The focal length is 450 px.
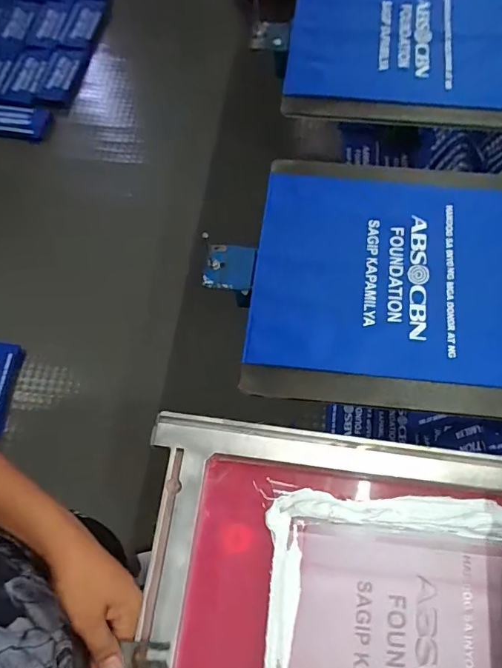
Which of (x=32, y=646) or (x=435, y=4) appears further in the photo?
(x=435, y=4)

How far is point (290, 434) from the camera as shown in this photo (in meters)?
0.474

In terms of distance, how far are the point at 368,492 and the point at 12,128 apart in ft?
7.080

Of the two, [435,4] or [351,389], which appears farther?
[435,4]

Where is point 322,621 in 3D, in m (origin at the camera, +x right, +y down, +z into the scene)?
(0.072, 0.292, 0.405)

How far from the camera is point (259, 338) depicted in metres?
0.610

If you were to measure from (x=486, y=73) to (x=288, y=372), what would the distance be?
0.657m

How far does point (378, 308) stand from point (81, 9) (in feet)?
7.844

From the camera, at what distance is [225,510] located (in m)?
0.454

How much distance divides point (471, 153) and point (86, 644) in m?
1.368

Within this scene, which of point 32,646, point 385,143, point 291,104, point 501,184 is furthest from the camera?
point 385,143

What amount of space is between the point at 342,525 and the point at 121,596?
0.747 ft

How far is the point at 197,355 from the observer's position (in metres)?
1.796

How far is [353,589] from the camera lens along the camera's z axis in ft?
1.372

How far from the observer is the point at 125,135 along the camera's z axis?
80.38 inches

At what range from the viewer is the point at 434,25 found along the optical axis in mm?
899

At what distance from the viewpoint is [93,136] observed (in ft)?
6.784

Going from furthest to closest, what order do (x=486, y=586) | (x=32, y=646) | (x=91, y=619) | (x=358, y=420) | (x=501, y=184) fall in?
1. (x=501, y=184)
2. (x=358, y=420)
3. (x=486, y=586)
4. (x=91, y=619)
5. (x=32, y=646)

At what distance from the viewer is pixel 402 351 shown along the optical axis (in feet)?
1.935

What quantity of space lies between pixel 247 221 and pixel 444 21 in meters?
1.205

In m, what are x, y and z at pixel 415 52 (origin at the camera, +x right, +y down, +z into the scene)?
(0.298, -0.489, 0.878)

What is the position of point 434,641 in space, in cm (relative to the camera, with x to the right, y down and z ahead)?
(18.6, 31.1, 39.3)

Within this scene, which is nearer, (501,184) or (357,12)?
(501,184)
